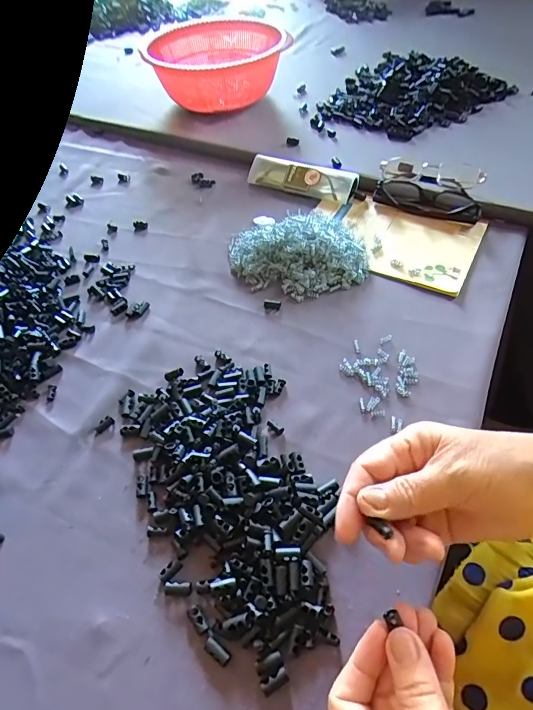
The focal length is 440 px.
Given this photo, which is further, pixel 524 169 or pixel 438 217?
pixel 524 169

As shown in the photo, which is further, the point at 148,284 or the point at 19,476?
the point at 148,284

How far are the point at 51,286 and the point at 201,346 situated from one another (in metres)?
0.212

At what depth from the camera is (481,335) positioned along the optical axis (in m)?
0.447

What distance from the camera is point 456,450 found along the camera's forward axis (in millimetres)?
264

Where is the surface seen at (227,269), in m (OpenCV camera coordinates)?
(-0.047, -0.104, 0.534)

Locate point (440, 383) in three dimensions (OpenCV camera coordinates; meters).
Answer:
(0.164, 0.027, 0.417)

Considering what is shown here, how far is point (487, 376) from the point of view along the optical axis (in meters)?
0.415

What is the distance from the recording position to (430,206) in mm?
573

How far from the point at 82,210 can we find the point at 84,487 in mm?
434

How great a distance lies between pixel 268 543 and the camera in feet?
1.041

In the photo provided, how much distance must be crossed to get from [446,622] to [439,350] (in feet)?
0.772

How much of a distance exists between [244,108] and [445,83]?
0.331 meters

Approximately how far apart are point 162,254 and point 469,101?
0.558 meters

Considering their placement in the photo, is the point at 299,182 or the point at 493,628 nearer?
the point at 493,628

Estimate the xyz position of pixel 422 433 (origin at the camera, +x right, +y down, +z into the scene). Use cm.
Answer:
(9.8, 5.0, 27.9)

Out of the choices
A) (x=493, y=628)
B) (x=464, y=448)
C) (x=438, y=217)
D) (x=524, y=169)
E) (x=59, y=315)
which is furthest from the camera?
(x=524, y=169)

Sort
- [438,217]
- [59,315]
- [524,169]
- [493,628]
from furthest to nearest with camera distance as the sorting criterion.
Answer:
[524,169] > [438,217] > [59,315] > [493,628]

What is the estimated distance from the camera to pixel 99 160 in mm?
733

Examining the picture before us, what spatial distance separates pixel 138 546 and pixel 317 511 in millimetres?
141

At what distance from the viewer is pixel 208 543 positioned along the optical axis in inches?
13.25

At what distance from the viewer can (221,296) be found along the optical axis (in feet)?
1.677

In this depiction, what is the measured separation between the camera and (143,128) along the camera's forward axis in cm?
78.3
